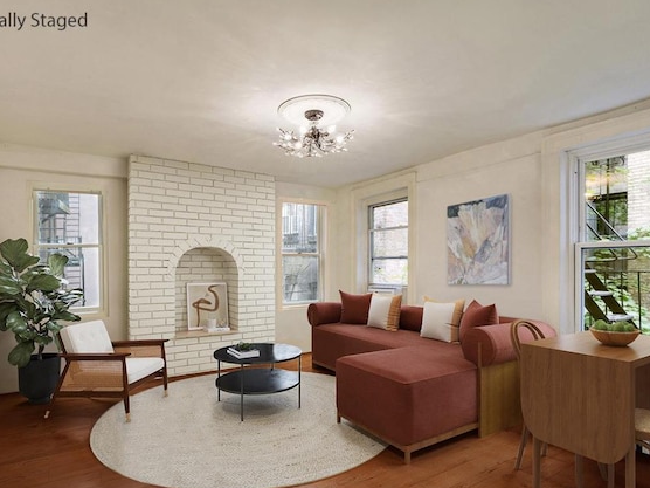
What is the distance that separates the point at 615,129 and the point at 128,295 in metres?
4.96

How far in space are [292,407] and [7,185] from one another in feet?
12.0

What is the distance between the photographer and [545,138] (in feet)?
12.1

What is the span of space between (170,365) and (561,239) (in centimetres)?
423

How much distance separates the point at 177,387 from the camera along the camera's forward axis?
14.0 feet

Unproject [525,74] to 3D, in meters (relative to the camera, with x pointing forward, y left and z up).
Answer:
(2.64, -1.26, 1.07)

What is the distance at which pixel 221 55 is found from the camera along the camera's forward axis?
2.34 m

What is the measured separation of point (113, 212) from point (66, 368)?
1.96m

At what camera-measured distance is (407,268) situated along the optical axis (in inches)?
210

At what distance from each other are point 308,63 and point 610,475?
8.92 feet

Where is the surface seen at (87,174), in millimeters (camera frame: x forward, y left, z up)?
(4553, 2644, 767)

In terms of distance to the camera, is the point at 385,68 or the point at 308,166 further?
the point at 308,166

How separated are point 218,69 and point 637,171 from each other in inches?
127

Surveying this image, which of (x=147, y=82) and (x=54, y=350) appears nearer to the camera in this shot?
(x=147, y=82)

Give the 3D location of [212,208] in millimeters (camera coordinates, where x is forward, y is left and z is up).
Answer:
(5102, 1397, 434)

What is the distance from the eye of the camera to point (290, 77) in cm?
262

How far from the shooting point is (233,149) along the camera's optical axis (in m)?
4.32

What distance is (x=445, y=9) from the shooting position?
1.96m

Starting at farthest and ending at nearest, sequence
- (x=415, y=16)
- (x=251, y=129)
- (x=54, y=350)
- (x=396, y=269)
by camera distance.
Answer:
(x=396, y=269), (x=54, y=350), (x=251, y=129), (x=415, y=16)

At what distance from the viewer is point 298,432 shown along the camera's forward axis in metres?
3.12

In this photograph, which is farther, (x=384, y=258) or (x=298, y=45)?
(x=384, y=258)

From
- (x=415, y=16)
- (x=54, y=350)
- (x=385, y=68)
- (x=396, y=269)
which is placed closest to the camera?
(x=415, y=16)

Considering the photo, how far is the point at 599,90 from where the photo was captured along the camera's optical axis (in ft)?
9.49
